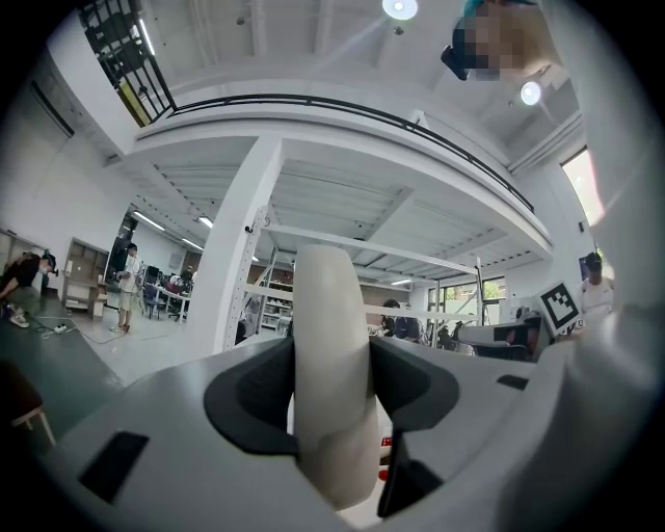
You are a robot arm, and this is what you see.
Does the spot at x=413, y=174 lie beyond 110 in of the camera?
no
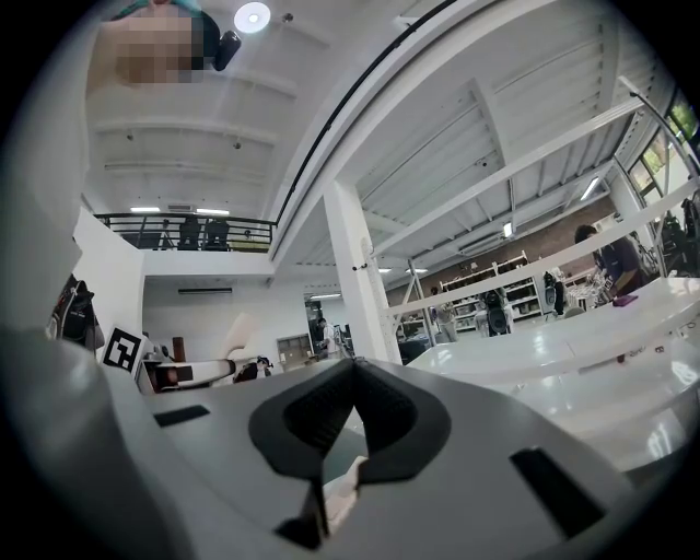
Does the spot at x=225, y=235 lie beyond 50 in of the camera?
yes
